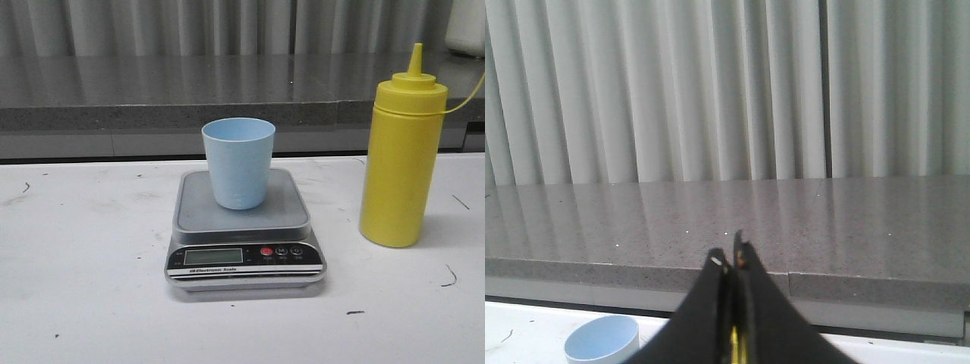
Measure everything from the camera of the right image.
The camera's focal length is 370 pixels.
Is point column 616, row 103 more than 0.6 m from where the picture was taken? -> Yes.
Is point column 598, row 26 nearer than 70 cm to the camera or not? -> No.
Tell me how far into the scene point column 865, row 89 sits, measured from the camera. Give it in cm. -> The camera is 106.8 cm from point column 865, row 89.
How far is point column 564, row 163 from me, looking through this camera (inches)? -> Estimated at 57.5 in.
